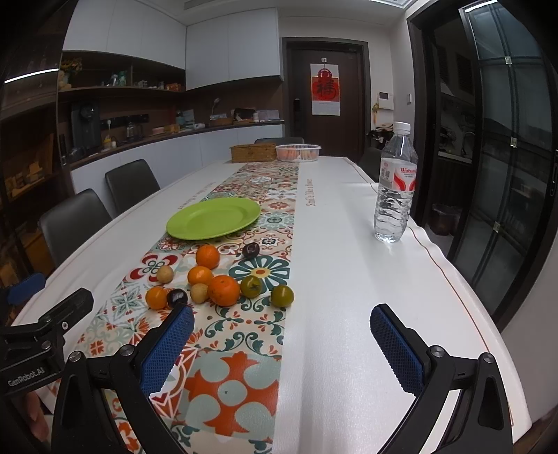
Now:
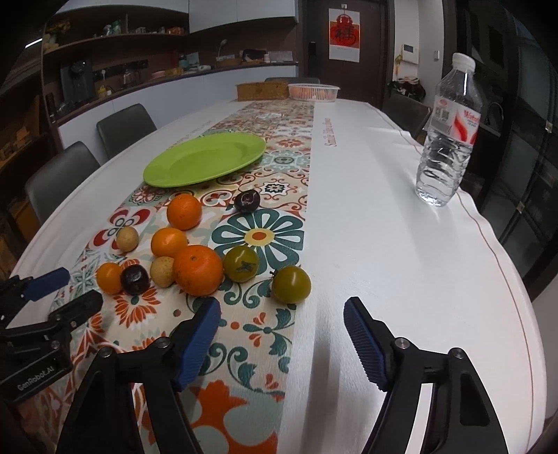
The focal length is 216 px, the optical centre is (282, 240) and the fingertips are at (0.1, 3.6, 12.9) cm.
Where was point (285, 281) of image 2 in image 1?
[278, 294]
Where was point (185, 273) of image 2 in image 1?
[218, 290]
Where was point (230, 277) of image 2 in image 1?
[244, 294]
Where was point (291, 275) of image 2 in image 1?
[281, 290]
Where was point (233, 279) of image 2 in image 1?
[246, 295]
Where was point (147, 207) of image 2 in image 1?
[174, 254]
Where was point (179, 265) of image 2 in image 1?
[213, 286]
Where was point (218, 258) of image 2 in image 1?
[237, 283]
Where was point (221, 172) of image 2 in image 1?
[229, 230]
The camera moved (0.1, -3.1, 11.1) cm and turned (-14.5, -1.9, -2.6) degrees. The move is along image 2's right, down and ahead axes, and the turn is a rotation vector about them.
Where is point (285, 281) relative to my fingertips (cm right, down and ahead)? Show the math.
Match in image 1: (278, 294)
Lens distortion: small
Without the rotation = (278, 294) rotated by (14.5, 1.9, 2.6) degrees = (284, 238)
Disparity in y = 238 − 281 = -43 px
Pixels from centre = 238 − 240 = -2 px
Depth = (focal length × move down − pixels from centre × move ahead) / disparity = (216 × (-3.1) − (-2) × 11.1) / (-43) = (-669.6 − (-22.2)) / (-43) = -647.4 / (-43) = 15.1 cm
Right of the camera = (x − centre x) × depth / focal length = (285 − 282) × 15.1 / 216 = 0.2 cm
Down from the camera = (y − centre y) × depth / focal length = (281 − 240) × 15.1 / 216 = 2.9 cm
From the fingertips = (right, down, depth) − fingertips = (0.2, 2.9, 15.1) − (0.1, 3.6, 12.9) = (0.1, -0.7, 2.2) cm
Would the fingertips close on that exact spot? no
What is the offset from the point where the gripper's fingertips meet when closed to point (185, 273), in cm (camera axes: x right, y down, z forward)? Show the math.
Match in image 1: (218, 290)
Lens distortion: too large to triangulate
Depth by eye ≈ 14.3 cm
Right of the camera ≈ -7.0 cm
Down from the camera ≈ 2.4 cm
From the fingertips = (right, down, depth) − fingertips = (-7.0, 2.4, 14.3) − (0.1, 3.6, 12.9) = (-7.1, -1.2, 1.4) cm
Would the fingertips close on that exact spot? no
